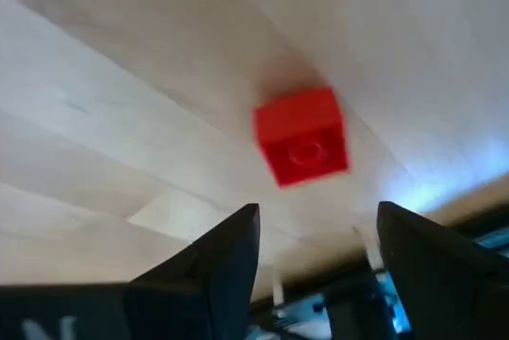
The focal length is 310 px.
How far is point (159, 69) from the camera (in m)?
0.10
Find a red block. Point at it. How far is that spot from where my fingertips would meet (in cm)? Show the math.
Where the fingertips would meet: pixel (316, 220), depth ≈ 10.9 cm
Red block: pixel (300, 132), depth ≈ 11.0 cm
Forward = object depth − fingertip depth = 11.0 − 10.9 = 0.1 cm
Right of the fingertips ≈ -0.6 cm
Down from the fingertips ≈ -3.1 cm
Total distance = √(forward² + right² + down²) = √(0.1² + (-0.6)² + (-3.1)²) = 3.2 cm
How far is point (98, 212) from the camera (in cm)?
16.7
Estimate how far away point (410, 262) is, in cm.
8.2
